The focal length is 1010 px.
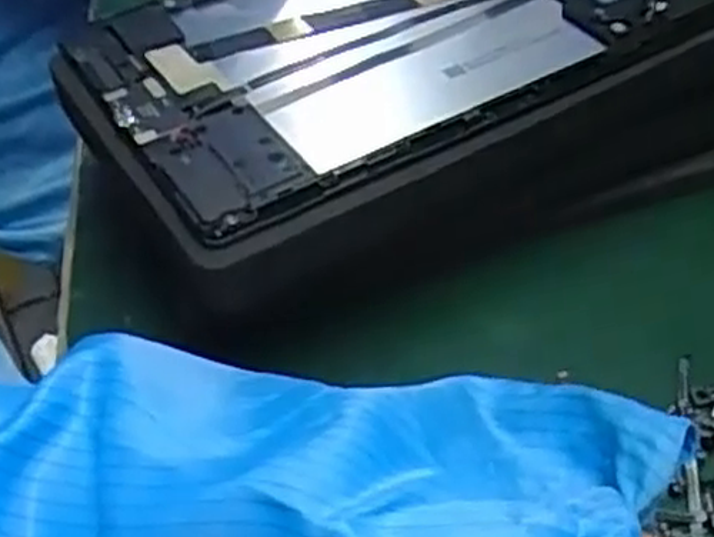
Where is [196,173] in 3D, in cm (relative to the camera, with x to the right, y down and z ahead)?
(-5.5, -3.2, 34.2)

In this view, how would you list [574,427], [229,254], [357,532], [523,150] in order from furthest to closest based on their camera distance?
[523,150]
[229,254]
[574,427]
[357,532]

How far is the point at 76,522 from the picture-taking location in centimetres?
26.0

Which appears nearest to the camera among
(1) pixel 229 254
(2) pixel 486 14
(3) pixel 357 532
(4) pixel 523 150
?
(3) pixel 357 532

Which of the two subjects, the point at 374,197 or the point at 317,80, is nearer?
the point at 374,197

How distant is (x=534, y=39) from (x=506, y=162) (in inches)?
2.21

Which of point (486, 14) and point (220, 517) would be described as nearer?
point (220, 517)

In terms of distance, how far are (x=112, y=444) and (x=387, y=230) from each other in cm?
13.6

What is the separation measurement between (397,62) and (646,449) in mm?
199

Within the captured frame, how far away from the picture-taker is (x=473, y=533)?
223 mm

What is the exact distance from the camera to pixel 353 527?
0.221m

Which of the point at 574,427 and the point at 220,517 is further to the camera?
the point at 574,427

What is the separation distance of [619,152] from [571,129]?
3.6 cm

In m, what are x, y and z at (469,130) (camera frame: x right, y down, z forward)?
(0.040, -0.049, 0.355)

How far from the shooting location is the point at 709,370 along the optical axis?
34.7cm

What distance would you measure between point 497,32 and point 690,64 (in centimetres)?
7.7

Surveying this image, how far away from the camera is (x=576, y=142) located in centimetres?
38.6

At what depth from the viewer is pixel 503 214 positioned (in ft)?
1.297

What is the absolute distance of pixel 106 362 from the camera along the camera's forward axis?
10.90 inches

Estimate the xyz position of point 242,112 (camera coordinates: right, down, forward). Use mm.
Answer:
(-42, -57, 365)

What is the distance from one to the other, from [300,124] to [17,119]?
0.490m

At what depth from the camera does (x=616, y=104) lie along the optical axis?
38.4 cm

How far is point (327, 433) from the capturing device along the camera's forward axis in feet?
0.810
